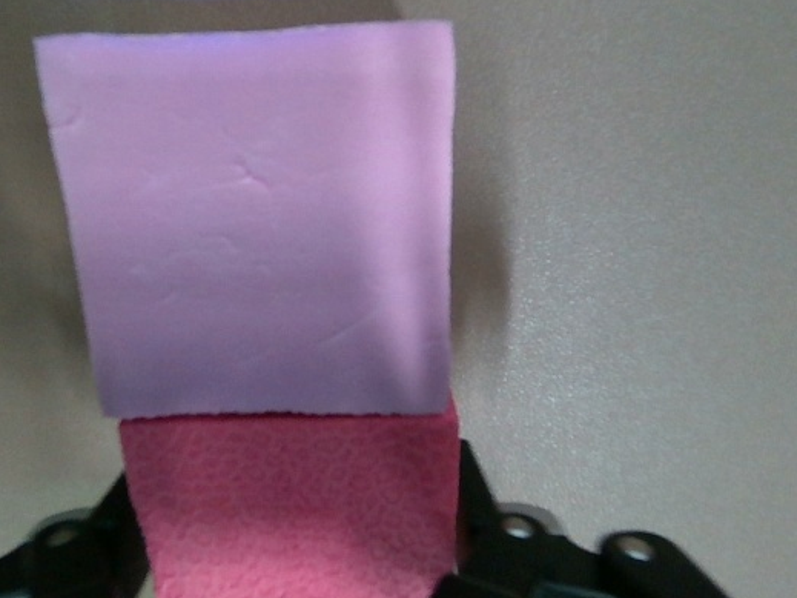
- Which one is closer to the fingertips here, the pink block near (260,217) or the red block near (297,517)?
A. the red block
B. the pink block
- A
